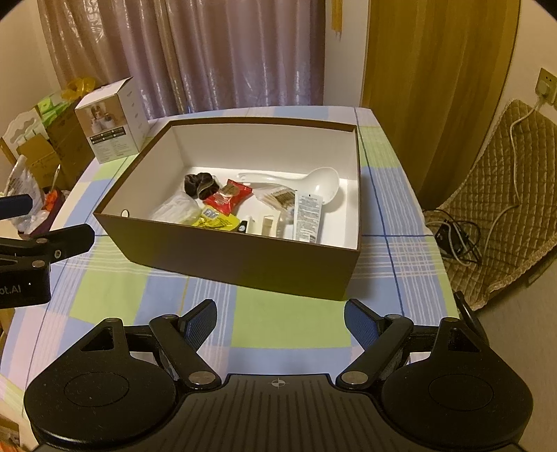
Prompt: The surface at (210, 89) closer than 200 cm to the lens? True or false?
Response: True

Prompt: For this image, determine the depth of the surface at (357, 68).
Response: 63.8 cm

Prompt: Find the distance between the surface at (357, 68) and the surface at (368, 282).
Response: 66.5 cm

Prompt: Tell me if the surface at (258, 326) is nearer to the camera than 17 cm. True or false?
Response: False

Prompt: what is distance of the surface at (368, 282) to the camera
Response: 34.2 cm

